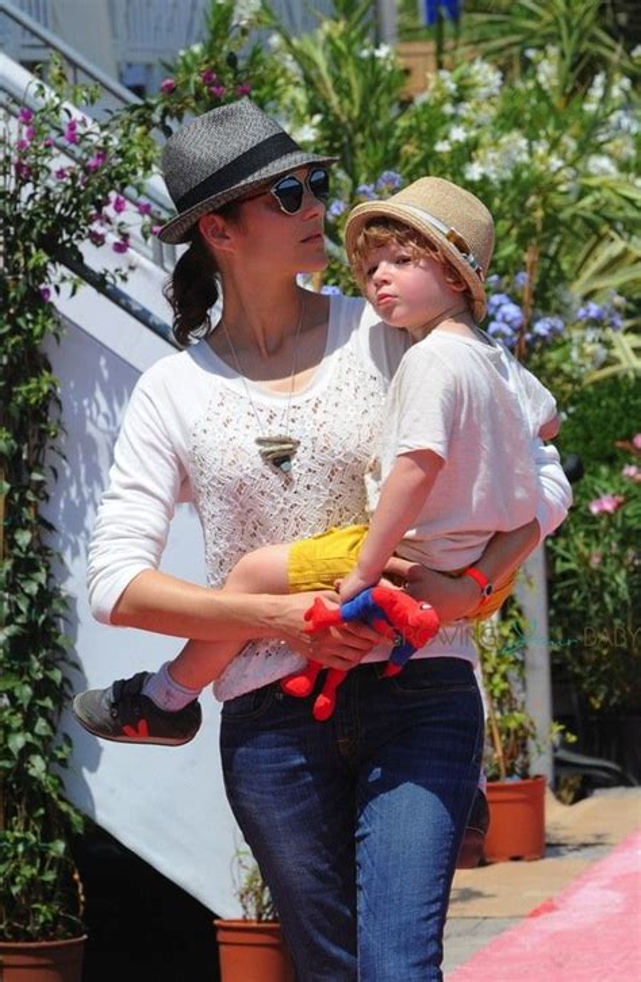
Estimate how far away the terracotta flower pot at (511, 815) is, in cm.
1210.9
